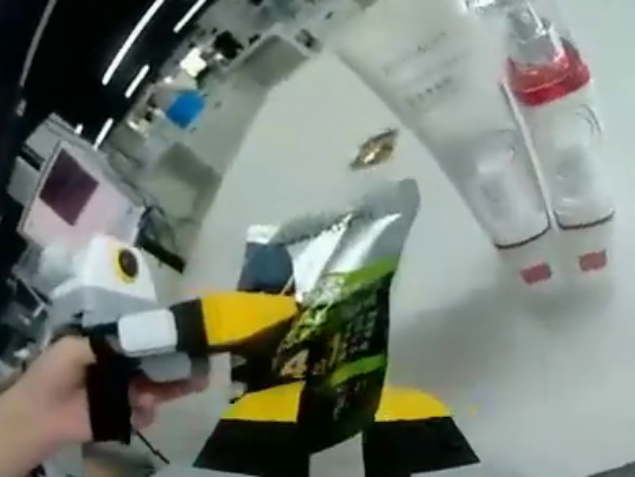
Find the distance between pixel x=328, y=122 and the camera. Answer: 596 millimetres
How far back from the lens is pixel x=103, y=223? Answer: 652 millimetres
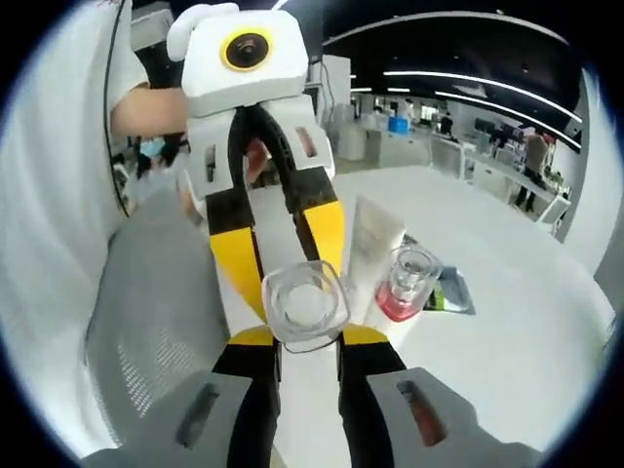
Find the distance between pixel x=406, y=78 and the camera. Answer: 3784 millimetres
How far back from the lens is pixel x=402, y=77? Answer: 3824 millimetres
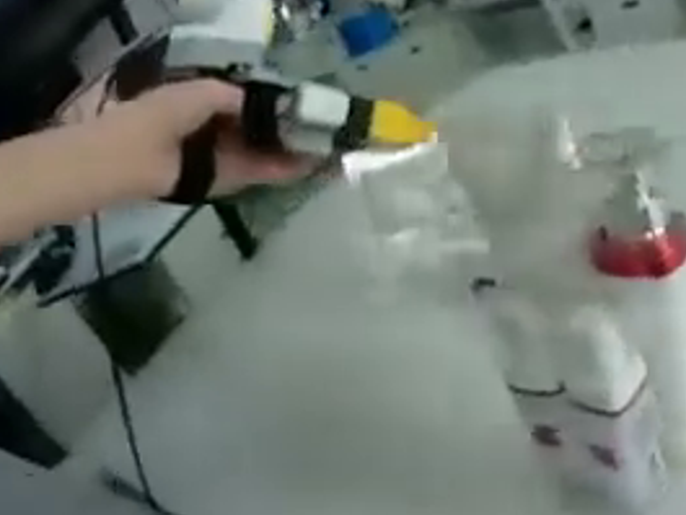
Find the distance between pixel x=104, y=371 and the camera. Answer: 1792 millimetres
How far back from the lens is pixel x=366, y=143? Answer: 370 millimetres
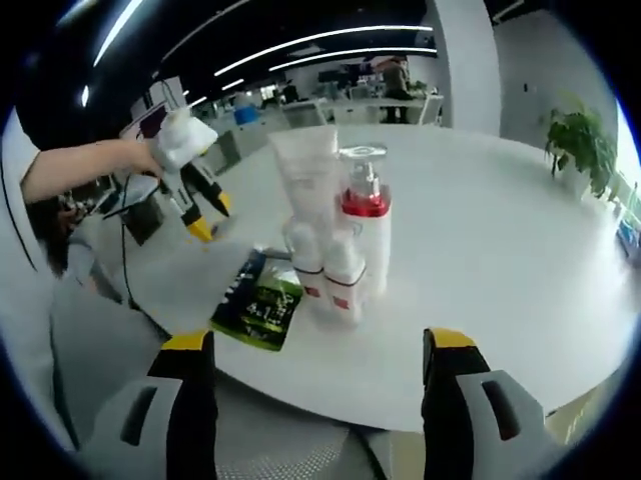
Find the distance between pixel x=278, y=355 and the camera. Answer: 202 millimetres
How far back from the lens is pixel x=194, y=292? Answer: 296 millimetres
